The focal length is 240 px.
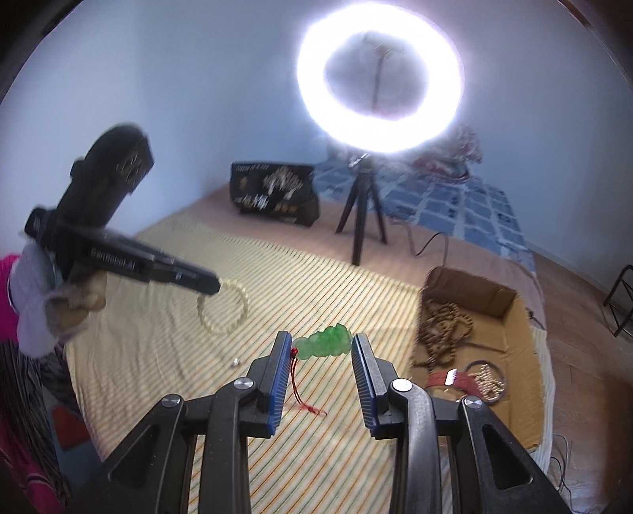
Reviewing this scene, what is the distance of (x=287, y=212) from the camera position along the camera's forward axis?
0.551 metres

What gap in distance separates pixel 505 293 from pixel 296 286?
13.52 inches

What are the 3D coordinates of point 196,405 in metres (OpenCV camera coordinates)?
(-0.042, 0.045, 0.068)

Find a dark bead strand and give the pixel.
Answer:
(442,324)

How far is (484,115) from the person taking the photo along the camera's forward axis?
0.984 metres

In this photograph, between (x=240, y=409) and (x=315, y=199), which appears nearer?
(x=240, y=409)

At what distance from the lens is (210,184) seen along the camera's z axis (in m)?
0.725

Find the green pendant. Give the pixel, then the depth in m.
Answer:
[325,345], 0.120 m

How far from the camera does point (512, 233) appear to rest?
656 millimetres

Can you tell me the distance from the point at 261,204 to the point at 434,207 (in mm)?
568

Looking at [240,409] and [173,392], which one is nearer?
[240,409]

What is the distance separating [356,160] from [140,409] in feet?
1.668

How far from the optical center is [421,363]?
0.275m

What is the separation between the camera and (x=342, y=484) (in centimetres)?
17.0

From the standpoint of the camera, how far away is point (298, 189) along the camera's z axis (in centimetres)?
52.5

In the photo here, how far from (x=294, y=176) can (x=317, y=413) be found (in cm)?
47.2

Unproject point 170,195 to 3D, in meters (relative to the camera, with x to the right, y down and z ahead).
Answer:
(-0.445, -0.239, 0.610)

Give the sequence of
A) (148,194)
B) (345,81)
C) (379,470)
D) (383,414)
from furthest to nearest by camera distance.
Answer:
(148,194) > (345,81) > (379,470) > (383,414)

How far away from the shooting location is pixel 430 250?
496mm
